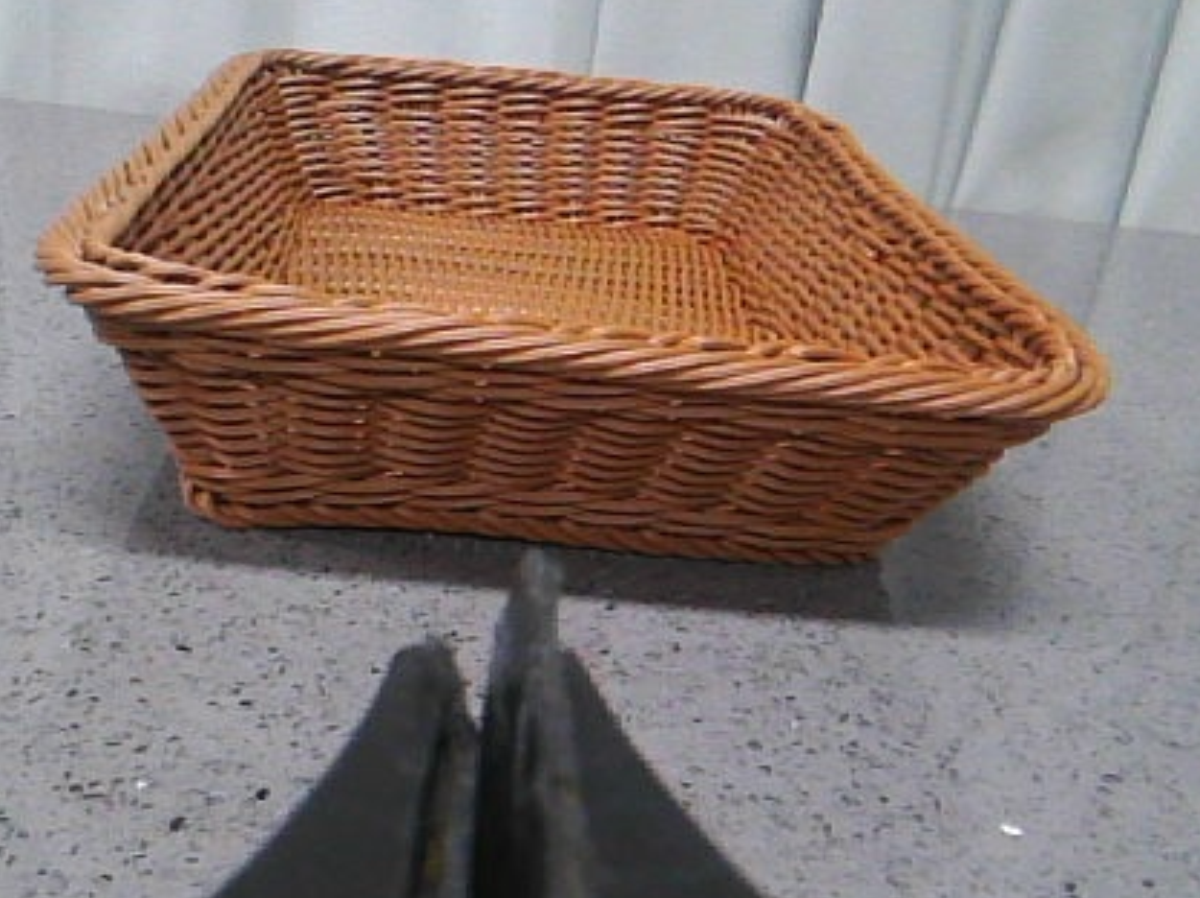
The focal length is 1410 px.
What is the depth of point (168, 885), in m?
0.23
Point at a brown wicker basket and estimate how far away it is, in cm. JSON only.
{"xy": [556, 389], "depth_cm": 29.8}
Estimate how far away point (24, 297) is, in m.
0.48
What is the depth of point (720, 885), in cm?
7.7
